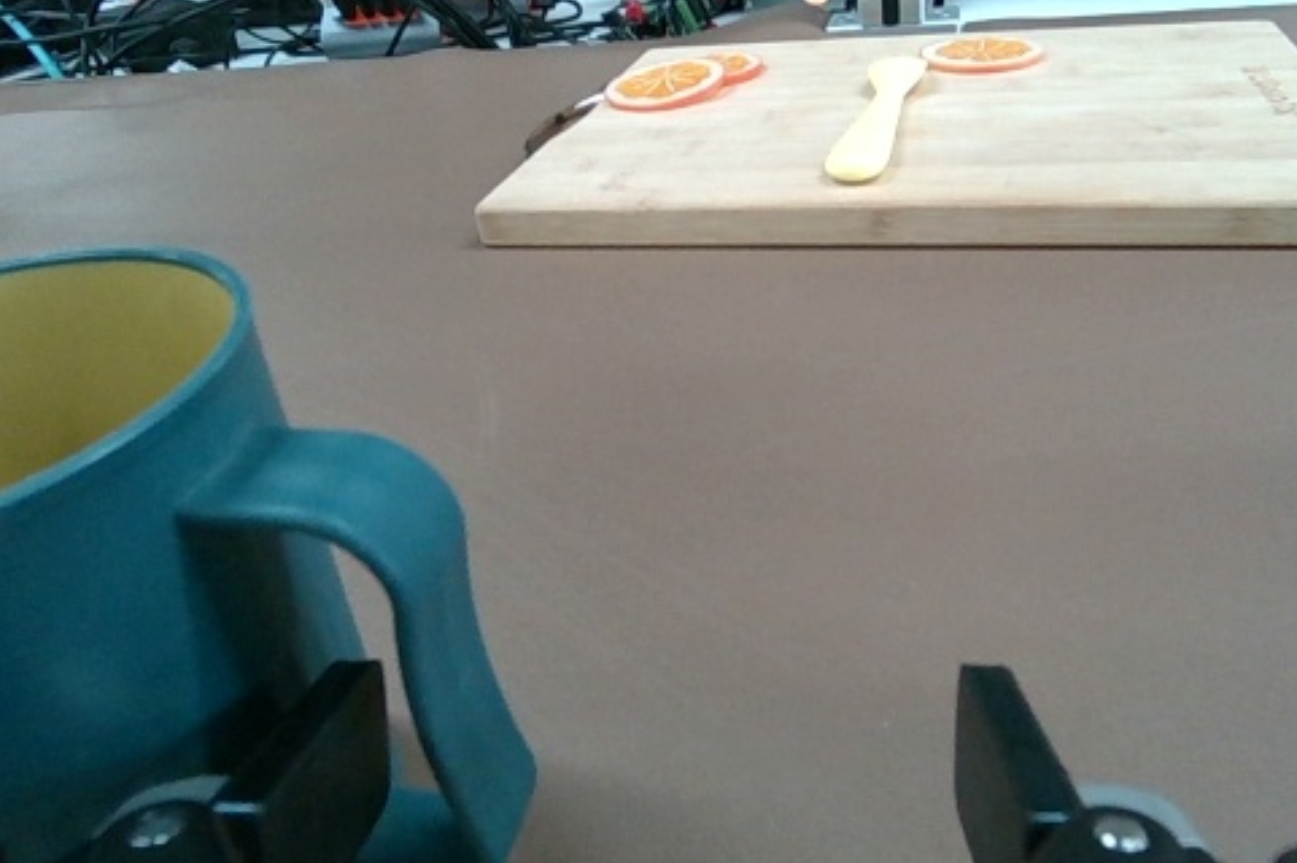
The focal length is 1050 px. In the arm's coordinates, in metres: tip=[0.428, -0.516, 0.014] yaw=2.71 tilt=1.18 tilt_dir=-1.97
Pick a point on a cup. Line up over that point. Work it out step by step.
Cup: at (109, 594)
Spot straight below the gripper: (688, 825)
Offset right in the picture ≈ -0.055 m
Offset up in the picture ≈ -0.026 m (measured parallel to the ground, though from here the point appears above the landing spot)
Picture right, in the arm's axes = (cos(yaw), sin(yaw)) = (cos(2.71), sin(2.71)) = (-0.908, 0.418)
Picture up, in the arm's axes = (-sin(yaw), cos(yaw)) = (-0.418, -0.908)
Move = offset right · picture right + offset up · picture up = -0.055 · (-0.908, 0.418) + (-0.026) · (-0.418, -0.908) = (0.061, 0.001) m
Goal = tip + move = (0.428, -0.516) + (0.061, 0.001) = (0.489, -0.515) m
Distance to move = √(0.061² + 0.001²) = 0.061 m
Already lined up (within 0.02 m)? 0.061 ≥ 0.02, so no
